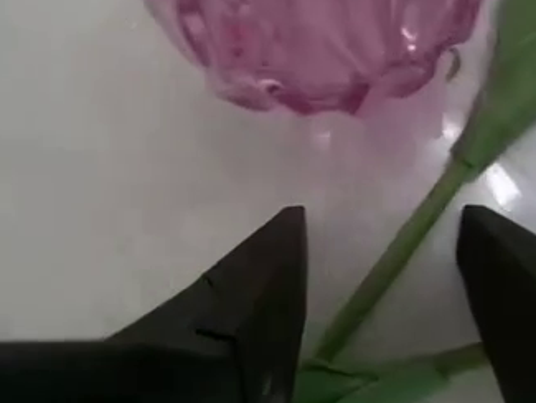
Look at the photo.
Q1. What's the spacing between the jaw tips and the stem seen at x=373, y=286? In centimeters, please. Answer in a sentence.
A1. The straight-line distance between the gripper tips and the stem seen at x=373, y=286 is 1.3cm.

